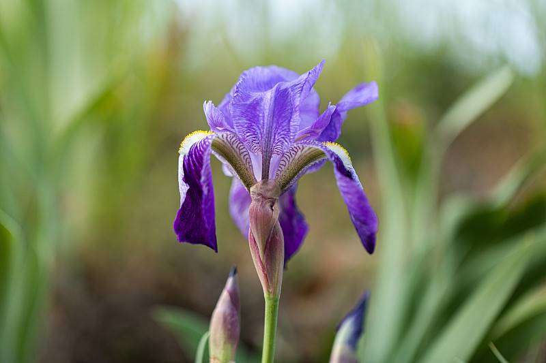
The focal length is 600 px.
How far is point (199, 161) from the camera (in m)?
0.226
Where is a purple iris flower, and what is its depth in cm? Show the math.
Location: (269, 152)
Edge pixels: (181, 197), (376, 99)
Span in pixels = sqrt((376 - 181)^2 + (197 - 99)^2) = 218 px
True span ≈ 8.9 cm
Distance from the camera = focal length * true span / span in pixels = 600 * 8.9 / 218 = 24.5 cm
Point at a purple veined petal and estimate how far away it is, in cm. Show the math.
Location: (202, 182)
Edge pixels: (188, 241), (221, 133)
Span in pixels = sqrt((221 - 188)^2 + (241 - 133)^2) = 113 px
True span ≈ 4.3 cm
Distance from the camera = focal length * true span / span in pixels = 600 * 4.3 / 113 = 22.8 cm
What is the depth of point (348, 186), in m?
0.218
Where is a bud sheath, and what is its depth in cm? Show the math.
Location: (266, 235)
Edge pixels: (263, 180), (271, 294)
Span in pixels = sqrt((271 - 263)^2 + (294 - 180)^2) = 114 px
True span ≈ 4.5 cm
Distance from the camera = focal length * true span / span in pixels = 600 * 4.5 / 114 = 23.7 cm
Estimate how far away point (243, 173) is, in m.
0.245
